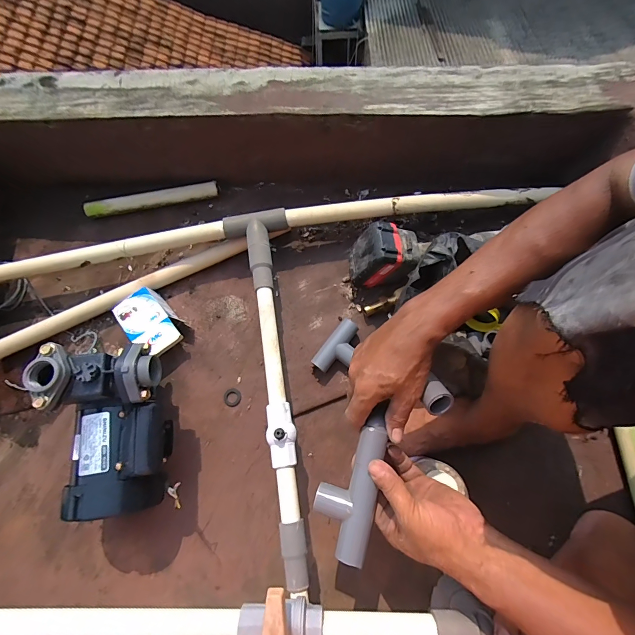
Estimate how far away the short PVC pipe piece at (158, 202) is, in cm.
73.2
